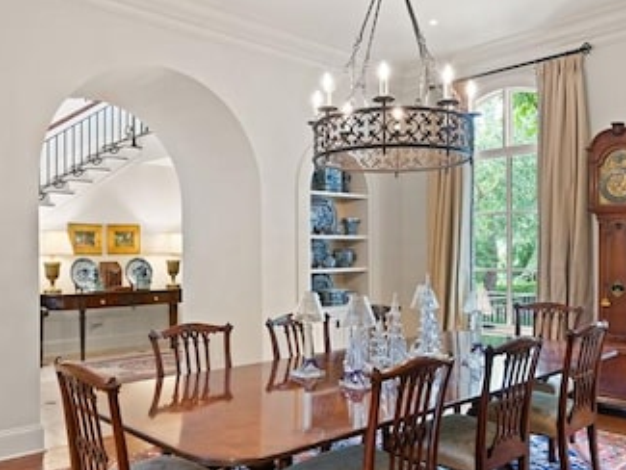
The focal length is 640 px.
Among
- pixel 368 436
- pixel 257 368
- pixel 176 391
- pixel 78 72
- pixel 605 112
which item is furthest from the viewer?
pixel 605 112

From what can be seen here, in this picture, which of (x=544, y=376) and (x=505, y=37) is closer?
(x=544, y=376)

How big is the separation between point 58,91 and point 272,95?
194cm

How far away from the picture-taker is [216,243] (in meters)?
5.93

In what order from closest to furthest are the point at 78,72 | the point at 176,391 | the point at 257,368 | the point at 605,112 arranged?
the point at 176,391 → the point at 257,368 → the point at 78,72 → the point at 605,112

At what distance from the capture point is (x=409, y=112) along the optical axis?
3.00 meters

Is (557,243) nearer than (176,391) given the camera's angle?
No

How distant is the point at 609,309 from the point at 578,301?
0.90ft

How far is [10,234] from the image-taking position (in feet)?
13.3

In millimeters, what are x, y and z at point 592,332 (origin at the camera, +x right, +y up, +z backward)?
(1403, -492, -3213)

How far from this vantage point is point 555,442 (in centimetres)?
347

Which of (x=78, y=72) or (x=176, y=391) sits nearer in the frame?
(x=176, y=391)

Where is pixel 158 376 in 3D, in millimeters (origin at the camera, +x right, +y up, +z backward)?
(-753, -693, -3073)

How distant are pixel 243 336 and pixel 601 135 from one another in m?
3.42

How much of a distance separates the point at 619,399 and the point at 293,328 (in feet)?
8.87

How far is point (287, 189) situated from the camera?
5.77 m

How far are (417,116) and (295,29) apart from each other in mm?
2840

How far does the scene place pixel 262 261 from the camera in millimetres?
5567

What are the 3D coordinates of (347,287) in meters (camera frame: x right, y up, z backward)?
(0.37, -0.57, -6.77)

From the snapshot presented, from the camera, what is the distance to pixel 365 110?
2996mm

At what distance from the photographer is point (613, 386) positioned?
4.89 metres

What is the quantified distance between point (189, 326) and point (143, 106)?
2884 mm

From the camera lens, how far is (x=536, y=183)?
229 inches
